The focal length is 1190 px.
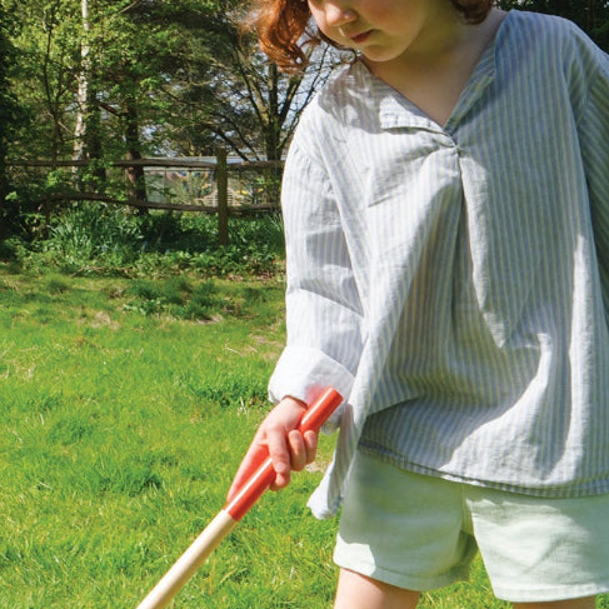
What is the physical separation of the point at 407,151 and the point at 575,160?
29cm

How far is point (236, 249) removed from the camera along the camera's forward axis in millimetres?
13728

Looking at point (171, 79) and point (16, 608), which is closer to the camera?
point (16, 608)

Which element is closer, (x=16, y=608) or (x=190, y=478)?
(x=16, y=608)

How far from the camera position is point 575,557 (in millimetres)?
2093

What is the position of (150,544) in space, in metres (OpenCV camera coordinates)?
(-0.53, 0.83, 4.05)

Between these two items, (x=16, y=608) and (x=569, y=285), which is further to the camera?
(x=16, y=608)

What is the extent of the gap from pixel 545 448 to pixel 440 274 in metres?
0.36

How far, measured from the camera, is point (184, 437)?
555cm

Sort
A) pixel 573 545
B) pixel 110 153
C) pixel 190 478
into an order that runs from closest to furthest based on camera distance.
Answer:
pixel 573 545 < pixel 190 478 < pixel 110 153

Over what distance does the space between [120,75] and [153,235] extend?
6.76m

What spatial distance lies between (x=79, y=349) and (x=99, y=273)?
4.80 metres

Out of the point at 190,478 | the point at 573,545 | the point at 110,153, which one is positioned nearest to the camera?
the point at 573,545

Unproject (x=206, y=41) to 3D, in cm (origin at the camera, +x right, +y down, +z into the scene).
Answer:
(-174, -459, 2123)

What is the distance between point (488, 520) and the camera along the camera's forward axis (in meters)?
2.16

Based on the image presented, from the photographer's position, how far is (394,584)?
2.23 metres

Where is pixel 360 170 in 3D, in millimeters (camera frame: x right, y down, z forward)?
(100, -245, 2262)

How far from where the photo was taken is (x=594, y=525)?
2121mm

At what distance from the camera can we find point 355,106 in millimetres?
2291

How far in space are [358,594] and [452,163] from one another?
82 centimetres

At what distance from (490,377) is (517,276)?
0.60ft

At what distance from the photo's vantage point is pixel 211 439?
554 centimetres

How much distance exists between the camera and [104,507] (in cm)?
446
